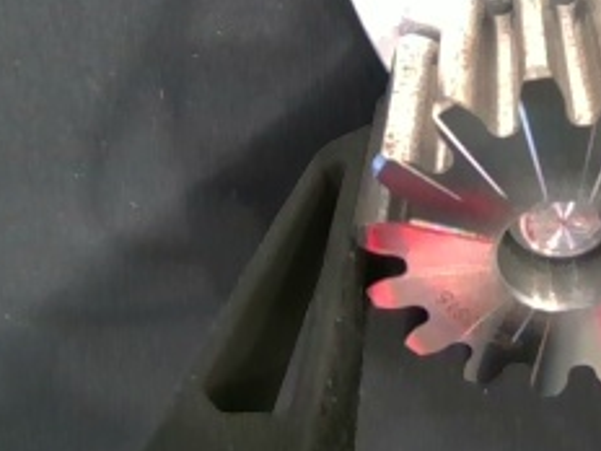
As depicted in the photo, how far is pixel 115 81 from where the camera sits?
0.454 ft

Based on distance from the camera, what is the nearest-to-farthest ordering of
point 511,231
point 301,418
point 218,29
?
1. point 301,418
2. point 511,231
3. point 218,29

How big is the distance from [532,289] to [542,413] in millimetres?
75

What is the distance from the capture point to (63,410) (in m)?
0.19

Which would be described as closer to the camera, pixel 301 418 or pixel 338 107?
pixel 301 418

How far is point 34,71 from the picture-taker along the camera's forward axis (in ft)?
0.46

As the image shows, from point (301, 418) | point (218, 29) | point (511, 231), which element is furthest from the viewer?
point (218, 29)

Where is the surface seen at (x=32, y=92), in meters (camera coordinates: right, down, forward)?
(-0.041, -0.021, 0.143)

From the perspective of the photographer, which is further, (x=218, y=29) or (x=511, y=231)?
(x=218, y=29)

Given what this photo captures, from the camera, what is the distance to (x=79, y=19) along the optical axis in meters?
0.13

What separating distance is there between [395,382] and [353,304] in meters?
0.08

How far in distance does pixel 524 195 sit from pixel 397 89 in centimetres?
2.1

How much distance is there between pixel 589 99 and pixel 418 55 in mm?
26

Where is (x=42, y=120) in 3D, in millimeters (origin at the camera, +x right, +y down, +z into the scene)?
(-40, -17, 146)

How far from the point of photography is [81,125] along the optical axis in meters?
0.14

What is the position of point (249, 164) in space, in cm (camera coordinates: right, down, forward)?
(-0.8, -1.0, 14.4)

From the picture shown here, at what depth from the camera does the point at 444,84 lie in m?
0.09

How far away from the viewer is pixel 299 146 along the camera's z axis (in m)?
0.14

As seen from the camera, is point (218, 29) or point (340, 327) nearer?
point (340, 327)

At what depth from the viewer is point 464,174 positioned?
9.3 cm

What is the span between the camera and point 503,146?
0.294ft

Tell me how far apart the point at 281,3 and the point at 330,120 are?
0.80 inches

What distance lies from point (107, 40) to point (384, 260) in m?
0.06
